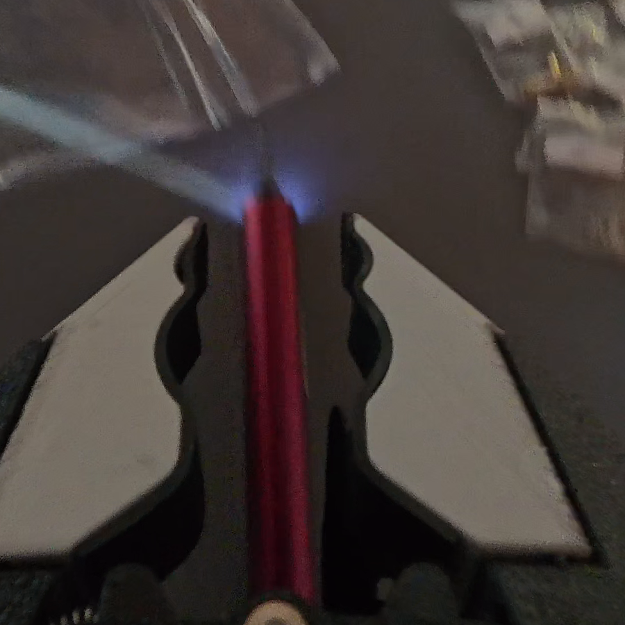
1. Under 87 mm from the camera, the red powered screwdriver near <276, 405>?
No.
2. Let me know the depth of point <290, 24>. (in millimetres) Number only.
239
3. How far from the camera would you say point <375, 446> is (millimetres)? Number only.
77
4. depth from camera for point <91, 153>
(in millimetres) Number only.
211
5. how far away is point <69, 507> from the camera in this shot
(in millimetres) Number only.
67
